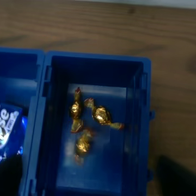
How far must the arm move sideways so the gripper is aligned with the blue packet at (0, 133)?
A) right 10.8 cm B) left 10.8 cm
B) left 10.8 cm
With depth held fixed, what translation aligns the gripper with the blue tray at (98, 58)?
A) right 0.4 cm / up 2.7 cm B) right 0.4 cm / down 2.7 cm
A) right 0.4 cm / up 2.7 cm
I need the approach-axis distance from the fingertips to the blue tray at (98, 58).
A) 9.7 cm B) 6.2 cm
A) 9.7 cm
